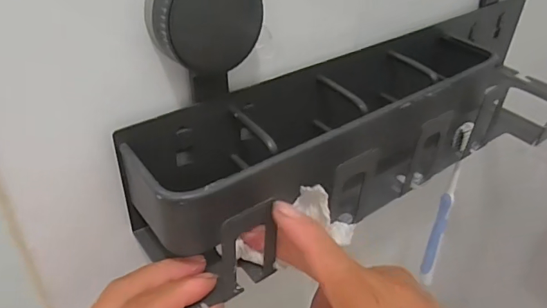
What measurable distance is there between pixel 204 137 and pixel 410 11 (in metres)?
0.220

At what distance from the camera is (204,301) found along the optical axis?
0.251m

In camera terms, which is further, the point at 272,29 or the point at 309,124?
the point at 309,124

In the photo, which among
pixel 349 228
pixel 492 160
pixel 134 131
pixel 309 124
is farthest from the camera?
pixel 492 160

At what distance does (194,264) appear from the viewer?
261mm

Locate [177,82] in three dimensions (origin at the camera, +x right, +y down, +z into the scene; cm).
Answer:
(-5.6, -4.2, 26.4)

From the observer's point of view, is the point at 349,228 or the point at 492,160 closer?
the point at 349,228

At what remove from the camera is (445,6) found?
0.399 metres

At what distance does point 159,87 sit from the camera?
10.38 inches

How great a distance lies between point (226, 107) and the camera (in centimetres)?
28.2

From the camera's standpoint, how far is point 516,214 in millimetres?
708

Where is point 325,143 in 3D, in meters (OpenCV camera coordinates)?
(0.030, -0.006, 0.262)

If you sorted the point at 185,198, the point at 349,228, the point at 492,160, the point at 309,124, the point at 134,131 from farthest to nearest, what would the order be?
1. the point at 492,160
2. the point at 309,124
3. the point at 349,228
4. the point at 134,131
5. the point at 185,198

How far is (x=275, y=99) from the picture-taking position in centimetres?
30.7

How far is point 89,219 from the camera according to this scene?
0.262 m

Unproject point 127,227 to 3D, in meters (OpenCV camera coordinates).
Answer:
(-0.090, 0.045, 0.280)

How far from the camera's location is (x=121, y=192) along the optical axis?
266mm

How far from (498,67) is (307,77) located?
29.6 centimetres

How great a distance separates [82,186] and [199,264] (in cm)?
8.0

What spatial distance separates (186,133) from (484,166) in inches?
20.02

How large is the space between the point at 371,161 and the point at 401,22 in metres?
0.165

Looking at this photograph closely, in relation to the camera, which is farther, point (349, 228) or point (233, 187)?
point (349, 228)

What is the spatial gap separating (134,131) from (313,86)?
134 millimetres
